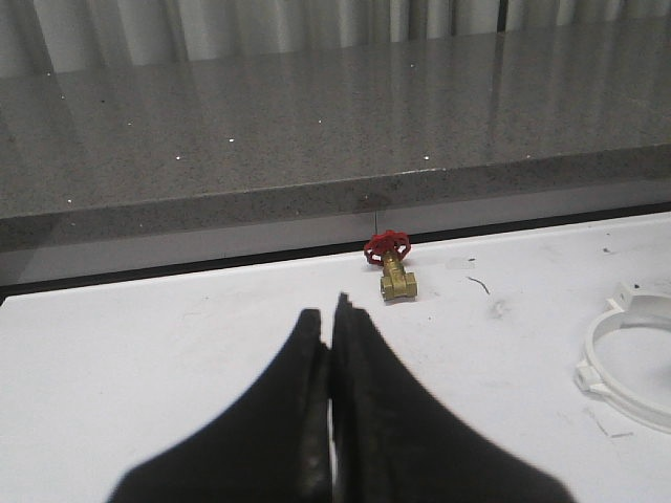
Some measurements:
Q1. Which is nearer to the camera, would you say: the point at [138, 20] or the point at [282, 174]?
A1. The closer one is the point at [282, 174].

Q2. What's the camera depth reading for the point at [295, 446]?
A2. Depth: 67 millimeters.

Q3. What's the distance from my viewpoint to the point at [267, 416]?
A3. Depth: 76 millimeters.

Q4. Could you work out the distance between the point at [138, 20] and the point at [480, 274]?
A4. Around 842 millimeters.

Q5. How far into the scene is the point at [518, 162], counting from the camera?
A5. Somewhere near 569 millimeters.

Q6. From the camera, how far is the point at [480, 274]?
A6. It's 553 millimeters away.

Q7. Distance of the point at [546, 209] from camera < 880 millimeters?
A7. yes

